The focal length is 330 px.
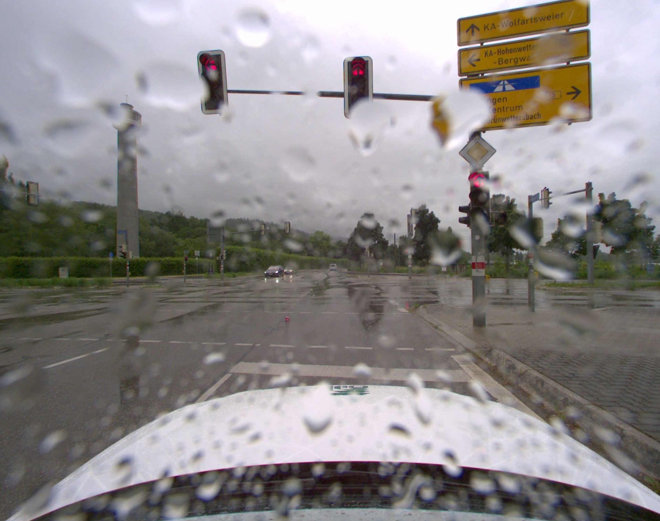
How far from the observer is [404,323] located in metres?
7.89

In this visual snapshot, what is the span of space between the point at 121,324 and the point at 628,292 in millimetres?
19906

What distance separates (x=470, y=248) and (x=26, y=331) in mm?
10706

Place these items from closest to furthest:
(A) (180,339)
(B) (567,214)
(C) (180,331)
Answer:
(A) (180,339) < (C) (180,331) < (B) (567,214)

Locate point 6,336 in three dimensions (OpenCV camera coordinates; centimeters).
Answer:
(-721, 167, 760)

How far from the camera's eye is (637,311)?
913 centimetres

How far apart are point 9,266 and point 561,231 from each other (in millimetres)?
74648

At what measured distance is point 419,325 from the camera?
7669 millimetres

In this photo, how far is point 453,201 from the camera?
7847mm

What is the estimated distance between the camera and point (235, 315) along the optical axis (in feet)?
32.3

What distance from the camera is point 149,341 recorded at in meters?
6.78

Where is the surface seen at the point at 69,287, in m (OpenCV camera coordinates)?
(-19.92, 2.06, 25.90)

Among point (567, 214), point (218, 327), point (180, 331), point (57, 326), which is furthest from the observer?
point (567, 214)

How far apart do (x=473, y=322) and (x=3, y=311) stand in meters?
15.6

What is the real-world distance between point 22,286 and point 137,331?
90.7 feet

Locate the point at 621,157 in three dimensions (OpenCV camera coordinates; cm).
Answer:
(621, -218, 695)

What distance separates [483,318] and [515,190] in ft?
10.3

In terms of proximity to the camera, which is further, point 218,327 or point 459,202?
point 218,327

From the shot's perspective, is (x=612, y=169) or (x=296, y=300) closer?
(x=612, y=169)

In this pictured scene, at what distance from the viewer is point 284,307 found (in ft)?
38.0

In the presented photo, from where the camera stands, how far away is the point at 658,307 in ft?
30.7

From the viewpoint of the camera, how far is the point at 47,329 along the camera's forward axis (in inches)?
322
